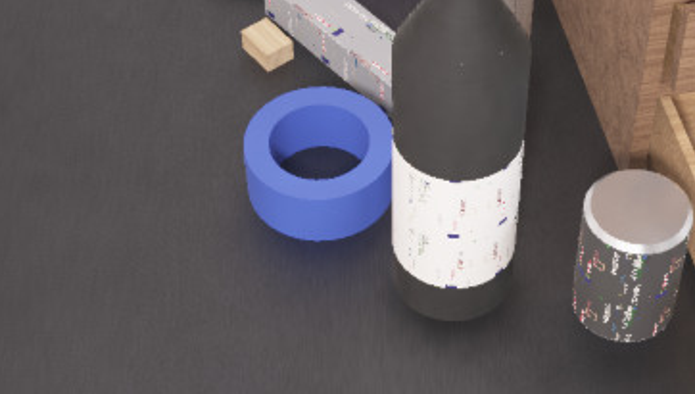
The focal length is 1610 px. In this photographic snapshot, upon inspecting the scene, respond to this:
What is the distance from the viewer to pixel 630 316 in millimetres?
1113

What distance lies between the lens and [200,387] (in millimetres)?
1128

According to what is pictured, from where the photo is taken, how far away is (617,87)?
1212 millimetres

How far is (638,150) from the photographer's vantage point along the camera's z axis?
120.5cm

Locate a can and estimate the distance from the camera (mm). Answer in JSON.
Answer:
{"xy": [630, 254], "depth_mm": 1061}

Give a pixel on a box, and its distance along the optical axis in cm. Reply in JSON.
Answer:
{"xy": [333, 29], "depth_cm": 129.6}

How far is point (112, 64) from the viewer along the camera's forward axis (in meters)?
1.331

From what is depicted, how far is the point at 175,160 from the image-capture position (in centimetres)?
126.2

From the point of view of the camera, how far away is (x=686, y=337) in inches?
45.02
